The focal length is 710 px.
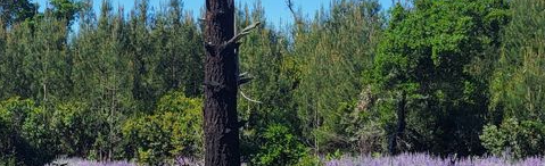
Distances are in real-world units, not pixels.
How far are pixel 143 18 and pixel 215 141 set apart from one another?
1422 centimetres

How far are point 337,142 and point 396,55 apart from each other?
4070 mm

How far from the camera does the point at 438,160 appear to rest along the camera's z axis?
439 inches

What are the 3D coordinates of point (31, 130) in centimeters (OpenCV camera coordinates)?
(-610, 121, 1736)

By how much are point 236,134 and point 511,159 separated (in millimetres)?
4974

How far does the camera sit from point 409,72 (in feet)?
56.8

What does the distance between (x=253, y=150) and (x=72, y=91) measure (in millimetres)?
12641

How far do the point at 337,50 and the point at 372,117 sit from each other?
161 inches

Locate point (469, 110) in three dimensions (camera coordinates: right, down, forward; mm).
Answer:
(4737, 679, 18486)

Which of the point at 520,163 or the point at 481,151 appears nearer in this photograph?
the point at 520,163

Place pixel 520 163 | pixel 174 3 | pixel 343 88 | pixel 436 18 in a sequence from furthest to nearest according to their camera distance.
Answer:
1. pixel 174 3
2. pixel 343 88
3. pixel 436 18
4. pixel 520 163

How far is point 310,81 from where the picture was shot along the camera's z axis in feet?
69.5

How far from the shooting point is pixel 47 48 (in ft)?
72.4

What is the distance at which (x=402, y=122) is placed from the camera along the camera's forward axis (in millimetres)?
17785

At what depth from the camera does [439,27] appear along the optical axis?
1660 cm

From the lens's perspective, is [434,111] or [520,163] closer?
[520,163]

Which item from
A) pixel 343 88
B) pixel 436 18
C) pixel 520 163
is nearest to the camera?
pixel 520 163

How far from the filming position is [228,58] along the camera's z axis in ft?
30.0

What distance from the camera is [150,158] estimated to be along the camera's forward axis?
32.3ft

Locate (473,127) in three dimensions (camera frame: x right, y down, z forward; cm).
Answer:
(482, 109, 1841)

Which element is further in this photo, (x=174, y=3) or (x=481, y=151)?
(x=174, y=3)

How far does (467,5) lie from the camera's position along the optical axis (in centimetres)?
3547

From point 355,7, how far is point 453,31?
26139 millimetres
